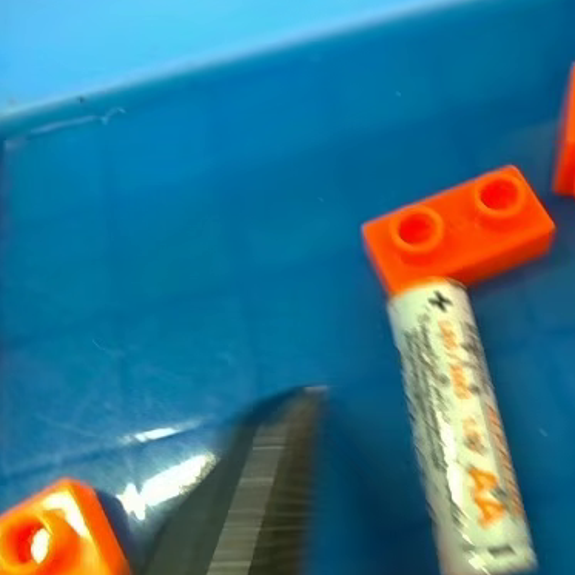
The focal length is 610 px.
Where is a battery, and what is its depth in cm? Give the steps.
Pixel: (460, 440)
Opposite edges: (415, 442), (500, 420)
Apparent size = √((500 - 415)² + (442 - 420)²) = 88 px
True size ≈ 1.5 cm
Distance from the camera = focal length · true size / apparent size = 610 · 1.5 / 88 = 10.4 cm
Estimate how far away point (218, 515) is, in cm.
6.8
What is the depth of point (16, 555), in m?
0.10
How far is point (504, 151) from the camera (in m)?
0.13
